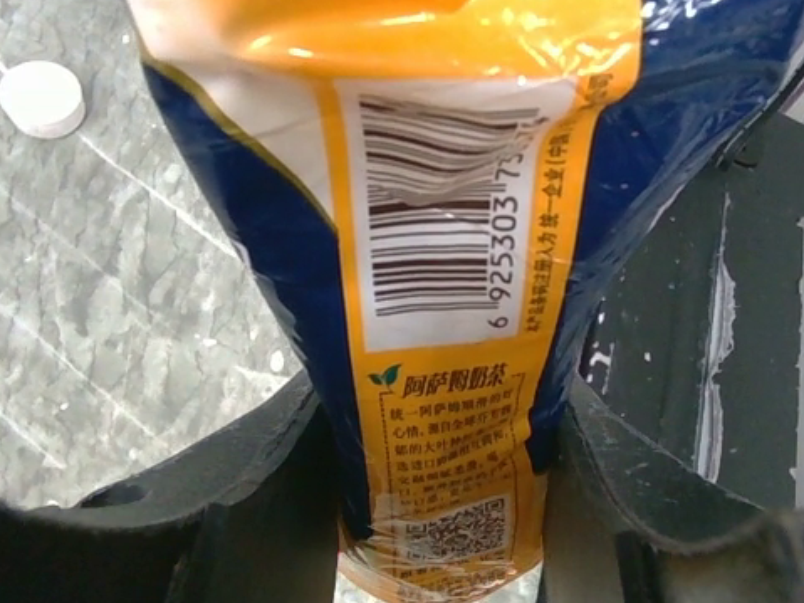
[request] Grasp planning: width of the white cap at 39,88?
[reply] Roughly 3.1 cm.
